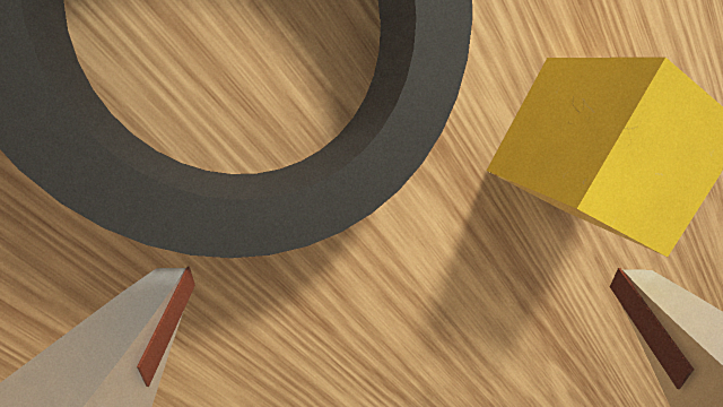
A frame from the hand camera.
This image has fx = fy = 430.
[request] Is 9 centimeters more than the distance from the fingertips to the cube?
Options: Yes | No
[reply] Yes
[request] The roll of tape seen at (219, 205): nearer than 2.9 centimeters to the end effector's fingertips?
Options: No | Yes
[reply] No
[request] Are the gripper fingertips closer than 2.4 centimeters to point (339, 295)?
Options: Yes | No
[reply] No
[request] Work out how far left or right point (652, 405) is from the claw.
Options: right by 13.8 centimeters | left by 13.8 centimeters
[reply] right by 13.8 centimeters
